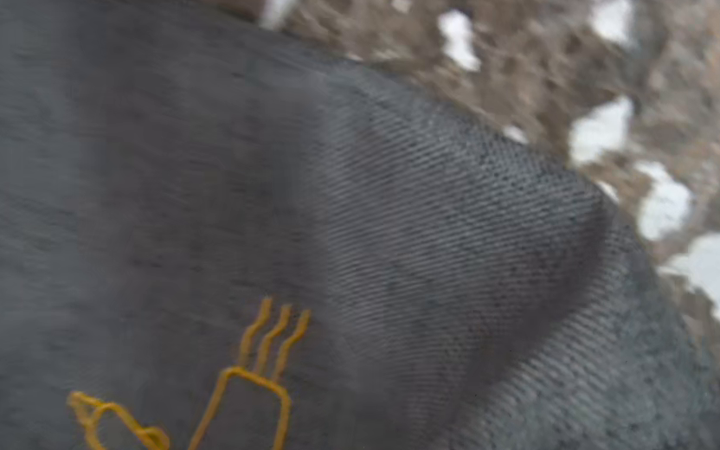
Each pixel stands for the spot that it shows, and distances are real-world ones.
So how far is the spot at pixel (393, 86) from the spot at pixel (631, 187)? Reply in plain English.
Answer:
~55 mm
is the spot at pixel (199, 101) further away than 270 mm from cam
(yes/no)
Answer:
No
Please verify whether the lens is less than 290 mm from the spot at pixel (255, 53). (yes/no)
Answer:
Yes
camera distance: the spot at pixel (54, 74) less than the spot at pixel (631, 187)? (yes/no)
Answer:
No
Can you tell how far the spot at pixel (376, 15) is from the camera? Reply in plain English.
Answer:
About 129 mm from the camera.
For this image, determine the depth of the spot at pixel (393, 86). Reply in plain English.
Answer:
Approximately 129 mm.
What depth would a depth sensor at the camera report for the spot at pixel (352, 73)? Reply in plain English.
Answer:
It's 131 mm away.
